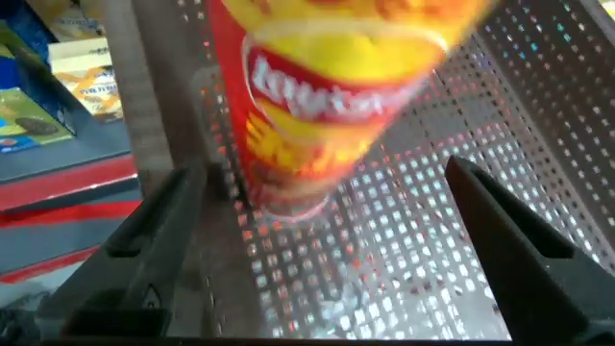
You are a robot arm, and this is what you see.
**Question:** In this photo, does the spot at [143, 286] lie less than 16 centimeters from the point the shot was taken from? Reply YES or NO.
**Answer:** YES

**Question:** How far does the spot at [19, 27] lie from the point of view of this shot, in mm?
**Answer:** around 419 millimeters

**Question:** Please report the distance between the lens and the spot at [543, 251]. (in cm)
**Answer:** around 8.4 centimeters

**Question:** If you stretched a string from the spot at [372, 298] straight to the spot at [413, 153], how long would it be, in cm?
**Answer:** around 12.6 centimeters

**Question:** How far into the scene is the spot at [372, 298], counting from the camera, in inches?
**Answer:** around 9.3 inches

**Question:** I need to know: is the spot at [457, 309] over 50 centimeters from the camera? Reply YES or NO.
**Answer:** NO

